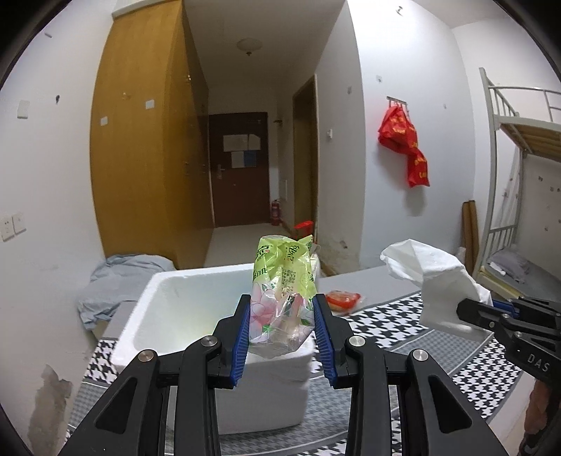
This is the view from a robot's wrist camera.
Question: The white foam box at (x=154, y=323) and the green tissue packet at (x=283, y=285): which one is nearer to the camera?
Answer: green tissue packet

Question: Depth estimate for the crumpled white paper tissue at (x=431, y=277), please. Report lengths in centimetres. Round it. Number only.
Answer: 12

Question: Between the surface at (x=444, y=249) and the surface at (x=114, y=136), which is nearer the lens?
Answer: surface at (x=114, y=136)

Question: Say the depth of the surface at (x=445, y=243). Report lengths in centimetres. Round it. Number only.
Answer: 169

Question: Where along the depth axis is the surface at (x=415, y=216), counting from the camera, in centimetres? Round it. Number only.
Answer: 148

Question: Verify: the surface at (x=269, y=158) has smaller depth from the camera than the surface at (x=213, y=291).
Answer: no

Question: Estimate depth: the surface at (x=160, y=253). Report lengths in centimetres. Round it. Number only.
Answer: 127

